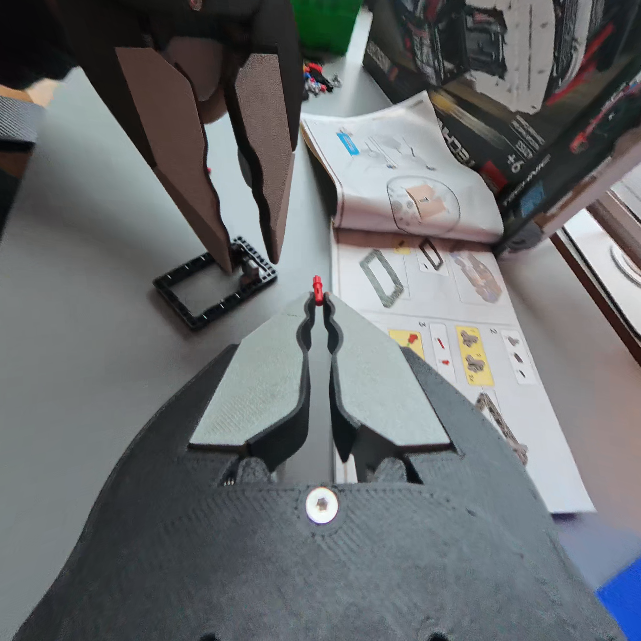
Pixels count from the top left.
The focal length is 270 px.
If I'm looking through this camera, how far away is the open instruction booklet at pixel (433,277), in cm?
The distance from the camera to the open instruction booklet at pixel (433,277) is 27.8cm.
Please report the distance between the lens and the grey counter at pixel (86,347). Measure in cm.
The distance from the camera to the grey counter at pixel (86,347) is 19.4cm.
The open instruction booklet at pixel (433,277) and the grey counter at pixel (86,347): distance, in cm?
The estimated distance from the grey counter at pixel (86,347) to the open instruction booklet at pixel (433,277) is 30.4cm.
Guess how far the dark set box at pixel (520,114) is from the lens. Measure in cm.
The range from the camera to the dark set box at pixel (520,114) is 28.2cm.
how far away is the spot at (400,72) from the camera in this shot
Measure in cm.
Seen from the camera, the spot at (400,72) lies at a depth of 40.9cm.
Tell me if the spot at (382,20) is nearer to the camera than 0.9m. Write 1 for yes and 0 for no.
1
